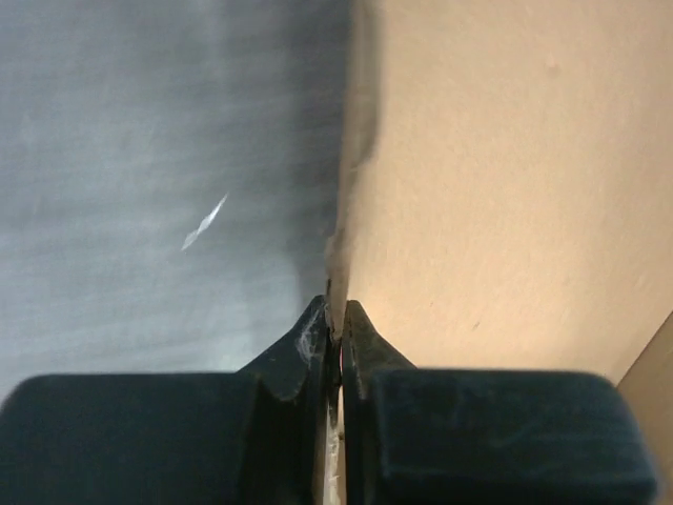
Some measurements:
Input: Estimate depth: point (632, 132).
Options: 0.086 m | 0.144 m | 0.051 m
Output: 0.144 m
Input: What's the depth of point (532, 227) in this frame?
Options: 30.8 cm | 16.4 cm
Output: 16.4 cm
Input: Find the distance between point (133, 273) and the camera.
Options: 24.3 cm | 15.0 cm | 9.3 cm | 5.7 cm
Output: 15.0 cm
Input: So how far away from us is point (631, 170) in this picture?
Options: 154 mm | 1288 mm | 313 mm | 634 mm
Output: 154 mm
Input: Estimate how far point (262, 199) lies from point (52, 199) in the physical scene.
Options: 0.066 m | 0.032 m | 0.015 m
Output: 0.066 m
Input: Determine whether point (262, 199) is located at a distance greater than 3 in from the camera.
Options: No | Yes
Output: Yes
